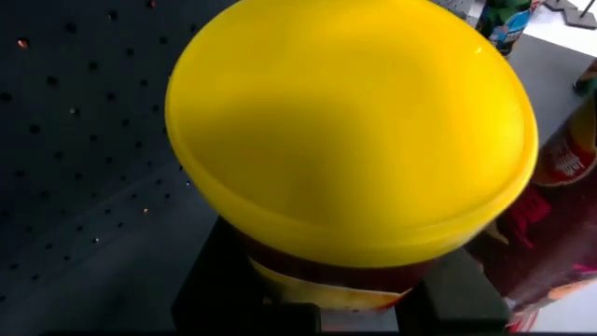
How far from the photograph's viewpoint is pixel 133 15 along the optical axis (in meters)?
0.222

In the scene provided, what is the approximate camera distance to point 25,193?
0.752ft

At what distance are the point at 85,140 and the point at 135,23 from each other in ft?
0.328

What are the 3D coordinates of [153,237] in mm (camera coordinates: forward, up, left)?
(301, -65, 147)

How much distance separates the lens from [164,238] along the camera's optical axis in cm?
30.0

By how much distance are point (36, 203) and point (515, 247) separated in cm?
34.3

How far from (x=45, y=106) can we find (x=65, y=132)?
22mm

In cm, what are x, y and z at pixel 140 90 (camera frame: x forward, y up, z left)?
(25.0, 6.9, 13.3)

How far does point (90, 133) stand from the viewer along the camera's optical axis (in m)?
0.240

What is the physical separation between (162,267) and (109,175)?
9.7 centimetres

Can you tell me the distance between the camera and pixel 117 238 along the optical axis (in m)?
0.300

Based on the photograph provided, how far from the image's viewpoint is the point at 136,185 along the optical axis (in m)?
0.289

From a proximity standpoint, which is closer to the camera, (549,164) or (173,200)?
(549,164)

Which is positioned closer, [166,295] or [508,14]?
[166,295]

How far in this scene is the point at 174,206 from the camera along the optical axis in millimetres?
324

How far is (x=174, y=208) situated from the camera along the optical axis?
324 mm

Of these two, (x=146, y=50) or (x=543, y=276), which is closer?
(x=543, y=276)
